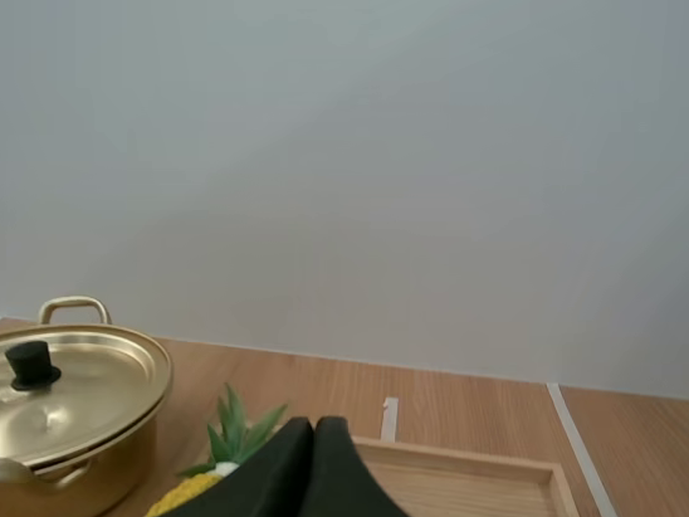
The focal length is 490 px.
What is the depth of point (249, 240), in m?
0.475
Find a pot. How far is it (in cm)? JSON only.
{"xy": [64, 399], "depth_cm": 30.4}
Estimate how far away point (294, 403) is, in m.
0.444
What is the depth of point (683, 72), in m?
0.377
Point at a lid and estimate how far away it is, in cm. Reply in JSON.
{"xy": [37, 409], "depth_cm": 29.3}
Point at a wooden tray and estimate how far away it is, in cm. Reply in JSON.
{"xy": [507, 510], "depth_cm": 33.5}
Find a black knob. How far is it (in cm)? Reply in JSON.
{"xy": [29, 357], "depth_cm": 30.1}
